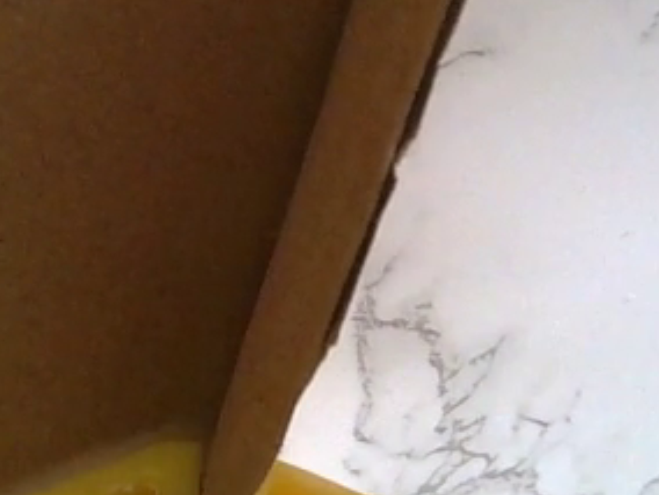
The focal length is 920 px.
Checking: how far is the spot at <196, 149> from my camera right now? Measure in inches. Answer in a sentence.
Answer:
The camera is separated from the spot at <196, 149> by 4 inches.
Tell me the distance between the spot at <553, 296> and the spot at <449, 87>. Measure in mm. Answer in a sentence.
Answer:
Going straight from the spot at <553, 296> to the spot at <449, 87> covers 43 millimetres.
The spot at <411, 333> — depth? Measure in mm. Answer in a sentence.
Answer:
The spot at <411, 333> has a depth from the camera of 127 millimetres.
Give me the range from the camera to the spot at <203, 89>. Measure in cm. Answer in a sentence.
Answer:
Seen from the camera, the spot at <203, 89> lies at a depth of 9 centimetres.
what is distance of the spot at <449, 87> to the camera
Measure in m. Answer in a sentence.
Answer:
The spot at <449, 87> sits 0.11 metres from the camera.
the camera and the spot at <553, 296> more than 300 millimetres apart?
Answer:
No.
